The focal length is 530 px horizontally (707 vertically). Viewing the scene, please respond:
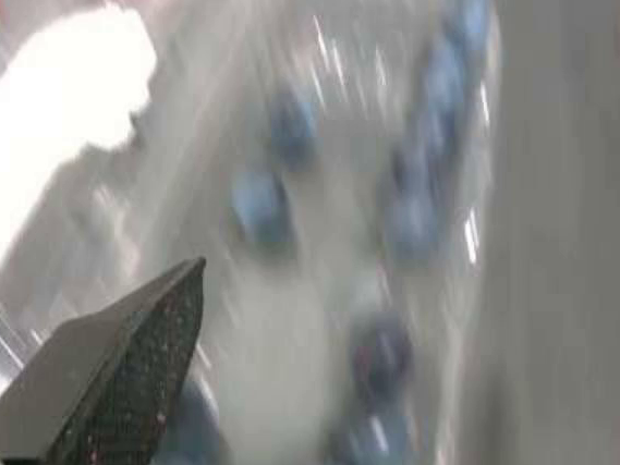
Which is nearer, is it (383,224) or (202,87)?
(383,224)

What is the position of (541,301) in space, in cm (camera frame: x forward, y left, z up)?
(17.7, -8.1, -1.8)

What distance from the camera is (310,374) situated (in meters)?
0.172

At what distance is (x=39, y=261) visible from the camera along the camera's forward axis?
0.203 metres

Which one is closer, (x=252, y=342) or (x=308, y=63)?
(x=252, y=342)

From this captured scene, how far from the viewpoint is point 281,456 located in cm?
15.9

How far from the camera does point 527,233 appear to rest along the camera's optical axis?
7.59 inches

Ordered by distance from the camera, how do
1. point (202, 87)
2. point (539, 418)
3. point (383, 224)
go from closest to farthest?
point (539, 418) → point (383, 224) → point (202, 87)

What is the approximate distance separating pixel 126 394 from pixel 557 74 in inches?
8.70

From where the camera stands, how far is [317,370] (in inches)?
6.77

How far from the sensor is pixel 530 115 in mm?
226

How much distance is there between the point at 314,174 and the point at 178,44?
94 mm

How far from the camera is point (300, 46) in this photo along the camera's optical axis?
25.9 cm

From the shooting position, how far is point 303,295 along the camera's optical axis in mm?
187

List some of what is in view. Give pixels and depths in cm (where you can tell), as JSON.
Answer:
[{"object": "lid", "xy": [16, 175]}, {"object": "container", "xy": [290, 143], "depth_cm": 22.6}]

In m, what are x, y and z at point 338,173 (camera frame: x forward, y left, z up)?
(0.216, -0.012, 0.017)

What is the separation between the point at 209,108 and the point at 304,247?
0.243 feet

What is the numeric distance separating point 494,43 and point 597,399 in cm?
14.5
